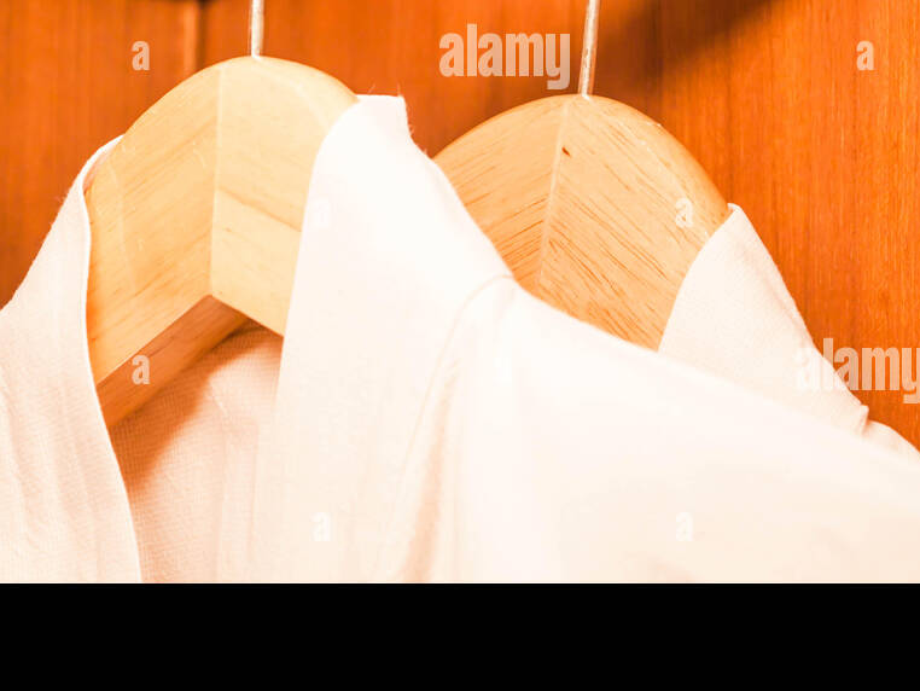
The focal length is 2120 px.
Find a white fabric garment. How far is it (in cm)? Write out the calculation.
Position in the image: (761, 335)
Edge pixels: (692, 262), (914, 457)
Size in the image = sqrt((914 - 692)^2 + (457 - 262)^2) = 295 px
Actual size: about 7.0 cm
Depth = focal length * actual size / size in the image = 2120 * 7.0 / 295 = 50.3 cm
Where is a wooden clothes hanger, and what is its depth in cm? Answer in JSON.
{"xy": [205, 184], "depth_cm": 49.6}
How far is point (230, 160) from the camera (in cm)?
49.1
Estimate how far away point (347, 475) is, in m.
0.452
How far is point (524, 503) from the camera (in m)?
0.421
